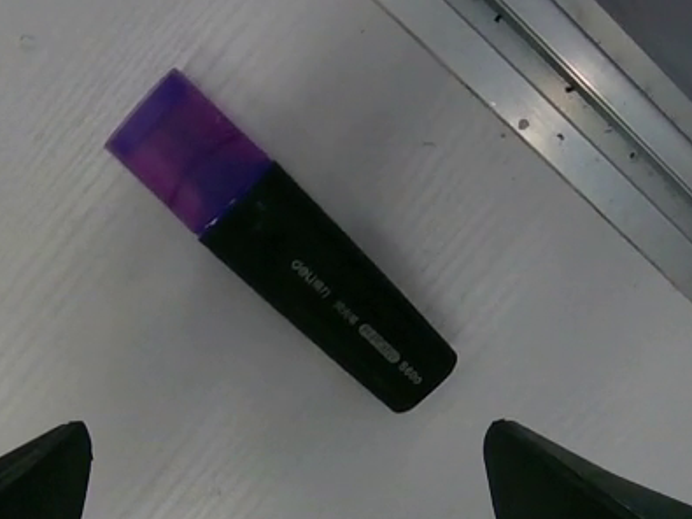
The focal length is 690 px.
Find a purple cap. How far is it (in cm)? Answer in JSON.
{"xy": [176, 141], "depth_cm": 16.5}
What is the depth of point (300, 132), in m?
0.181
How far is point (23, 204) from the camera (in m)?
0.183
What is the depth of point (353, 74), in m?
0.177
